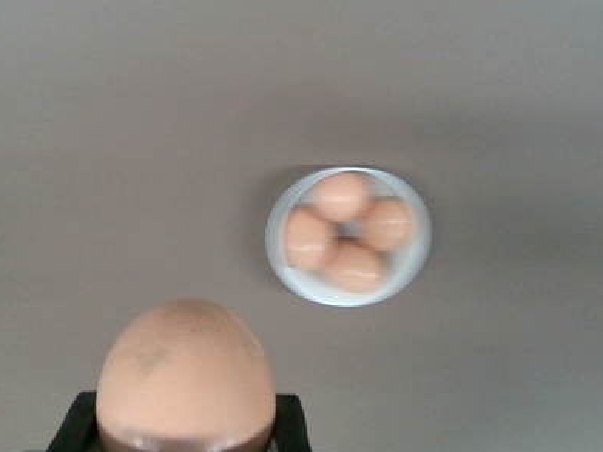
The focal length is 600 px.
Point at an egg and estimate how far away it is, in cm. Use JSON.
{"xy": [184, 375], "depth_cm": 14.0}
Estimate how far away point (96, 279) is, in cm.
54.1
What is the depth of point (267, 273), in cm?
53.3
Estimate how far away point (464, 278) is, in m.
0.528
